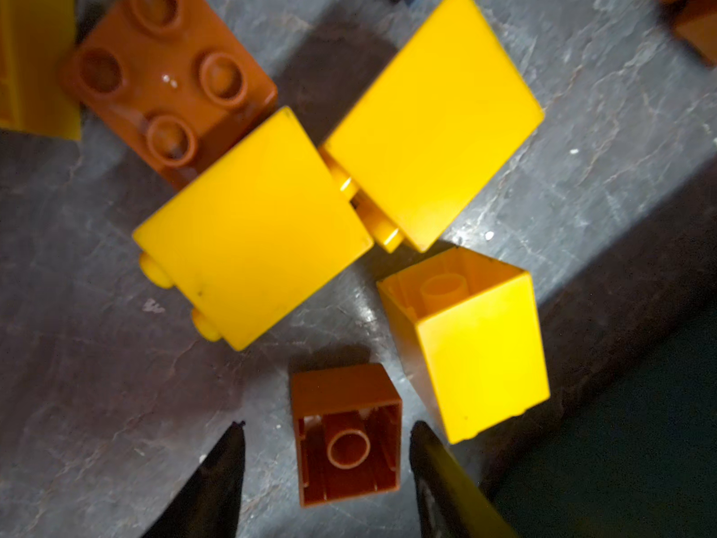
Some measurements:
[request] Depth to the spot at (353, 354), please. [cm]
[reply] 10.9 cm
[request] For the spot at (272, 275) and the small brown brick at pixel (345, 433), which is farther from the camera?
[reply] The small brown brick at pixel (345, 433)
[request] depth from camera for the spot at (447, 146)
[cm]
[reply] 6.6 cm
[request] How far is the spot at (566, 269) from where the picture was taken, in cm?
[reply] 12.3 cm
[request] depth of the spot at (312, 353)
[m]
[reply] 0.105 m
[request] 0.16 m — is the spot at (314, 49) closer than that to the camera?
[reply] Yes
